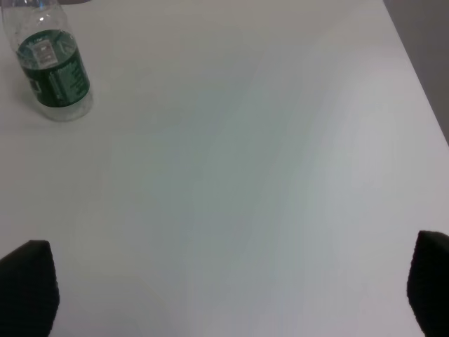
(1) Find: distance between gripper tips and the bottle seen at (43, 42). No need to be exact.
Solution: My estimate: 13 inches.
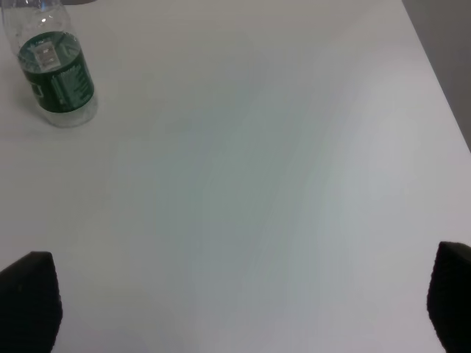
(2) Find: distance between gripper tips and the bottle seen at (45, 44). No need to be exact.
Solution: My estimate: 13 inches.
